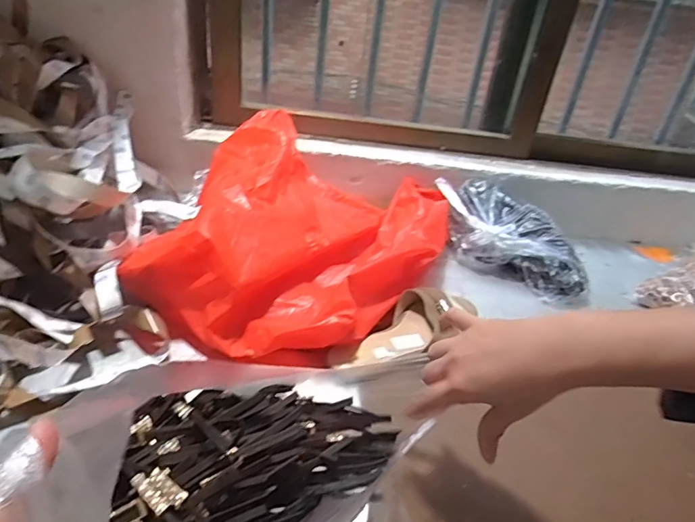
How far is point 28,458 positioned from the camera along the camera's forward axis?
5.87 inches

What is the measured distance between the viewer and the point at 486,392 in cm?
37.2

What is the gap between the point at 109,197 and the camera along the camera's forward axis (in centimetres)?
56.7

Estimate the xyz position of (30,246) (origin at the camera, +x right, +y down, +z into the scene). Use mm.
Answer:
(-369, -17, 567)

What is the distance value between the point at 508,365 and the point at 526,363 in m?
0.014

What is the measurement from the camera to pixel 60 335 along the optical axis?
1.775ft

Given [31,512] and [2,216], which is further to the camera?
[2,216]

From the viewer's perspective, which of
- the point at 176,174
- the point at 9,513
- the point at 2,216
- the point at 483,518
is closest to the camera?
the point at 9,513

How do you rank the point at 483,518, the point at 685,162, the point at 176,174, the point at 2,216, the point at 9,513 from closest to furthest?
the point at 9,513
the point at 483,518
the point at 2,216
the point at 176,174
the point at 685,162

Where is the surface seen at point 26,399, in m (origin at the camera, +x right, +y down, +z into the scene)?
(-0.323, 0.139, 0.491)

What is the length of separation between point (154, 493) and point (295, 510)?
11.6 cm

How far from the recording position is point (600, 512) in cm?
45.8

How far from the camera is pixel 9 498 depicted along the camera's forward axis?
14.2cm

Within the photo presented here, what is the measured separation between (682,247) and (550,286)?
40.5 centimetres

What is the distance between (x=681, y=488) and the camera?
0.494 meters

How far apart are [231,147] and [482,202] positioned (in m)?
0.439

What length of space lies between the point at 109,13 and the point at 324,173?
429 millimetres

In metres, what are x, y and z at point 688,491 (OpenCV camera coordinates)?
(0.345, 0.234, 0.493)

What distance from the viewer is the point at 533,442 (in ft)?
1.659

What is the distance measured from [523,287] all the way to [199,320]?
1.654 ft

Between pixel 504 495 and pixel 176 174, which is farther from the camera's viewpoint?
pixel 176 174

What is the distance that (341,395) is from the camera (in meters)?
0.572

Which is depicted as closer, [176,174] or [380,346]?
[380,346]
